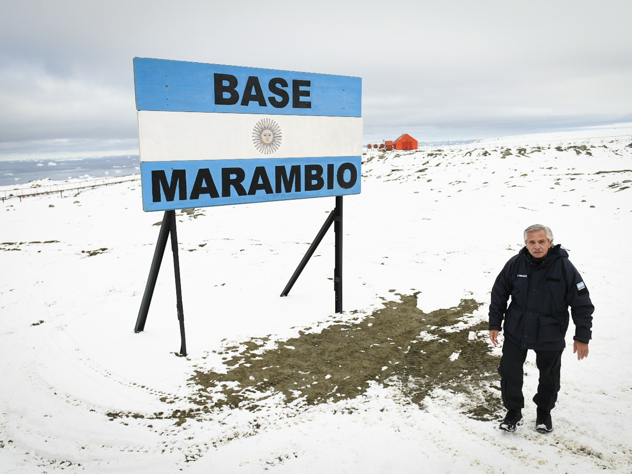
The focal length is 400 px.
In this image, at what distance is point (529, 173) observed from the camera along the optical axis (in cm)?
2128

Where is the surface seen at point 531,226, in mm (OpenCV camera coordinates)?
(1790, -86, 3322)

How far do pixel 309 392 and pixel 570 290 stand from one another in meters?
2.76

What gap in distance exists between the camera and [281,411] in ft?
13.4

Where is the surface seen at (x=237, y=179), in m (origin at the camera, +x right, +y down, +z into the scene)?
(-1.09, -0.81, 5.60)

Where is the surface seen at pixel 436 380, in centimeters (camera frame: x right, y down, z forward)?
(138, 164, 460)

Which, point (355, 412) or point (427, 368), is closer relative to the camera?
point (355, 412)

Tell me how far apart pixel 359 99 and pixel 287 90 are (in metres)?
1.32

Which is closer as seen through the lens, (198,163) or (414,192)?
(198,163)

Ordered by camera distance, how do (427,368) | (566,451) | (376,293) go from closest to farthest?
(566,451), (427,368), (376,293)

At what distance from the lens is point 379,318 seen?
255 inches

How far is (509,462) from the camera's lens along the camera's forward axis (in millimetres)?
3288

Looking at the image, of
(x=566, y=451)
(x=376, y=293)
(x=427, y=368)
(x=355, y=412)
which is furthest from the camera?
(x=376, y=293)

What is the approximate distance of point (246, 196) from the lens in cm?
572

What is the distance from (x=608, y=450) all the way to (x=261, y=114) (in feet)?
17.5

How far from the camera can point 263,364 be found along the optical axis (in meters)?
5.12

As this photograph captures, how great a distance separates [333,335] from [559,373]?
3119 mm

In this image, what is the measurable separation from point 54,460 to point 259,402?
72.9 inches

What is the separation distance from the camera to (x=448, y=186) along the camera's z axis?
21342 mm

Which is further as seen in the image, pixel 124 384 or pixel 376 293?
pixel 376 293

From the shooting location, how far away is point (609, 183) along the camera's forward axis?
679 inches

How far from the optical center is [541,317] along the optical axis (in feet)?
11.1

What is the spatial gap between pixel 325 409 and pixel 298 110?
414cm
